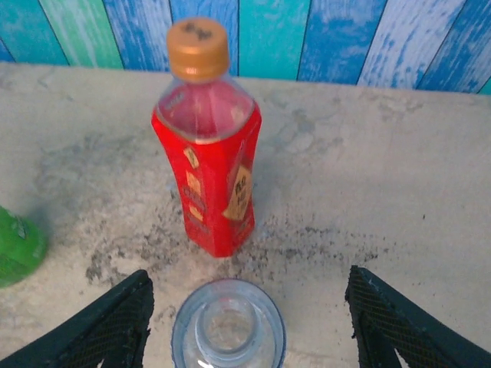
**If the red bottle near (x=205, y=119) were spun around to face directly toward the green bottle near (x=23, y=243), which side of the picture would it be facing, left or right?**
Left

**Which fits the blank to make this true, closer to or farther from: 'the green bottle near (x=23, y=243) is ___ the camera than the cap near (x=196, y=40)'?**
Farther from

**For a person facing the camera, which one is on their left, the green bottle near (x=23, y=243) or the red bottle near (x=205, y=119)?**
The red bottle

**Suppose both were swapped for identical balls at the same spots. Which ball would appear larger, the cap near (x=196, y=40) or the green bottle near (x=23, y=243)?**
The cap

